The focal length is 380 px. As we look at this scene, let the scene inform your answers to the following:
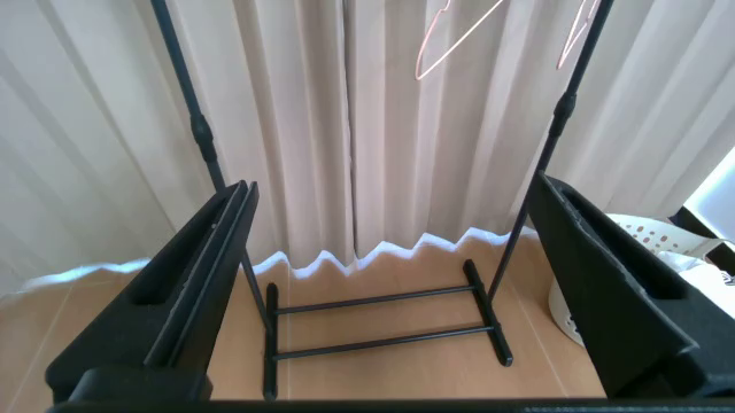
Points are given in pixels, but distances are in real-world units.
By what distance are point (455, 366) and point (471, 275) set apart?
351mm

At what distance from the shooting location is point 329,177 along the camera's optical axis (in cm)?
116.8

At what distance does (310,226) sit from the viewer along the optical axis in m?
1.32

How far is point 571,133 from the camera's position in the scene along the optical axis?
122.0 cm

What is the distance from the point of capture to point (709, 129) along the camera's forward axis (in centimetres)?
127.7

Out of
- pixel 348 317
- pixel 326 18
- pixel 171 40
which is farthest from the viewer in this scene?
pixel 348 317

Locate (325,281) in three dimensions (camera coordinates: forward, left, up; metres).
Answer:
(1.424, 0.146, -0.284)

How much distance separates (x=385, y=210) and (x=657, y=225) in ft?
2.89

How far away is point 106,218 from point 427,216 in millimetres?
1128

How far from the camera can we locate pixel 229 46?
88.4cm

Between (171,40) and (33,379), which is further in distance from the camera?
(33,379)

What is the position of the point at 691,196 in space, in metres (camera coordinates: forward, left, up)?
(1.539, -1.349, 0.039)

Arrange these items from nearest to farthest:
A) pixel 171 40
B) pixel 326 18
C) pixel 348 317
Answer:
pixel 171 40 < pixel 326 18 < pixel 348 317

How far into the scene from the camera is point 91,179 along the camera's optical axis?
1.13m

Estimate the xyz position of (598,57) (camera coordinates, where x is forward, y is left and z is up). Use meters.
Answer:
(1.033, -0.647, 0.410)

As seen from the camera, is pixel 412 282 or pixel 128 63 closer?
pixel 128 63

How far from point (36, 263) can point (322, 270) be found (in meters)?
1.04

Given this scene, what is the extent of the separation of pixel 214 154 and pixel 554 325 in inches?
47.68

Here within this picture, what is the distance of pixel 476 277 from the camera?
1402mm

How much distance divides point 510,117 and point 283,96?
2.298ft

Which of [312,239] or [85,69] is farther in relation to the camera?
[312,239]

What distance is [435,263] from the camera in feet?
4.87

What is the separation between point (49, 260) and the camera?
4.502ft
